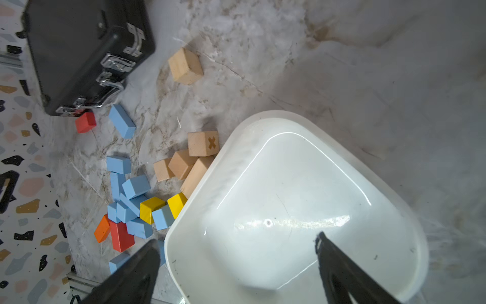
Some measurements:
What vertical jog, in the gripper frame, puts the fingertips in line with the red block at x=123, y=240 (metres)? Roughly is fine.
Move 0.23 metres down.
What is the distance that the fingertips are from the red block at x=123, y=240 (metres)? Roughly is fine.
Something like 0.38 metres.
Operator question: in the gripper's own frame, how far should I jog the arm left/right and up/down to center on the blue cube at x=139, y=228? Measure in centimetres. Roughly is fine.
Move the gripper 20 centimetres to the left and 19 centimetres down.
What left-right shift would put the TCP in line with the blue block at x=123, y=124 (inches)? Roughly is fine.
Just about 9 inches to the left.
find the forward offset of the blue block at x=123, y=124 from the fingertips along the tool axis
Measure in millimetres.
About 239 millimetres, forward only.
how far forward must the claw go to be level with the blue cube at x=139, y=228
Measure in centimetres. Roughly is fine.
17 centimetres ahead.
